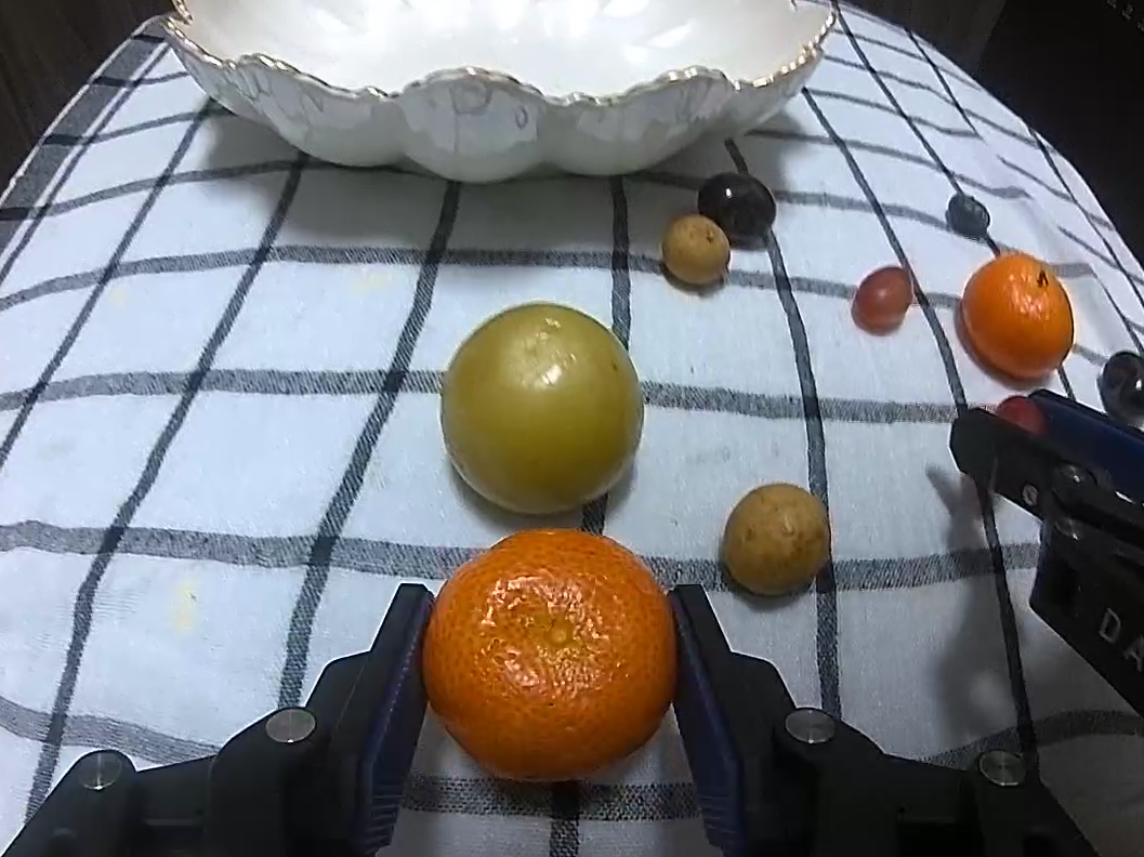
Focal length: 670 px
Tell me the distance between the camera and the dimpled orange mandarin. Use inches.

approx. 3.6 inches

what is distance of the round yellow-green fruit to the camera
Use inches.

approx. 5.4 inches

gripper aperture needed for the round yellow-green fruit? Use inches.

approx. 1.8 inches

